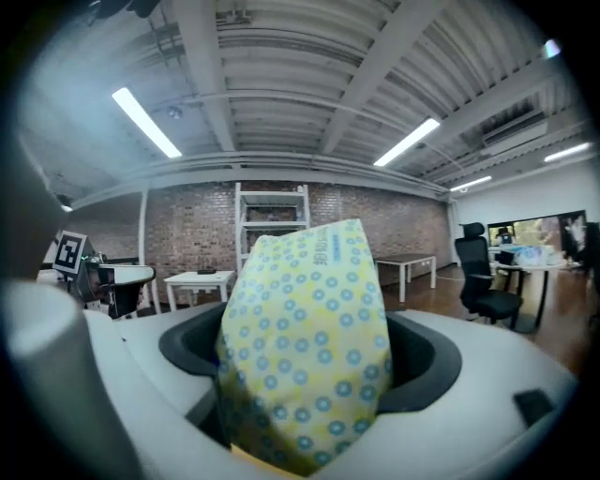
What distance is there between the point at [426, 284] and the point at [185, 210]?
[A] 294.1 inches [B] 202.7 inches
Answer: [B] 202.7 inches
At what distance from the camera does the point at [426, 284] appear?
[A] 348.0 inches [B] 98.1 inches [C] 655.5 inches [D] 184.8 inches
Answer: [B] 98.1 inches
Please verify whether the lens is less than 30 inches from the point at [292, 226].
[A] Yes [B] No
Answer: [B] No
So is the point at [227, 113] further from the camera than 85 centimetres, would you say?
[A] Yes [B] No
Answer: [A] Yes
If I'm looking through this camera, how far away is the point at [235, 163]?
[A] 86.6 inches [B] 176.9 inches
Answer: [A] 86.6 inches
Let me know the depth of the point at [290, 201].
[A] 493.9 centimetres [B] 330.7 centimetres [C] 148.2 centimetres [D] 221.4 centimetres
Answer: [D] 221.4 centimetres
